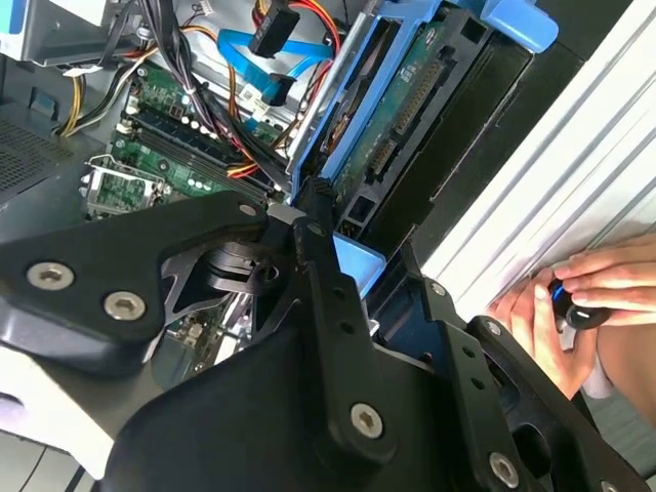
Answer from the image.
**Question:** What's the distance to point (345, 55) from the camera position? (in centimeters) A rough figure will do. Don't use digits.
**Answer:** twenty-two centimetres

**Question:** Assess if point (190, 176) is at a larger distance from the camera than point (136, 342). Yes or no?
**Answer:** yes

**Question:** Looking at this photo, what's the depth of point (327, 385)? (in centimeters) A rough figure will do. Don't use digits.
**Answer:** six centimetres

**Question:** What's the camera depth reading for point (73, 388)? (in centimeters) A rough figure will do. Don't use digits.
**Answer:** six centimetres

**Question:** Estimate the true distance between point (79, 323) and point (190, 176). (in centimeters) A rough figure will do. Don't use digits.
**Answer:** thirty-six centimetres

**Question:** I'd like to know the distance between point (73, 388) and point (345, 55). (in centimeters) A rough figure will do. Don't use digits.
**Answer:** twenty centimetres

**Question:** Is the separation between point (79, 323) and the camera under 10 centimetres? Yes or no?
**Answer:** yes

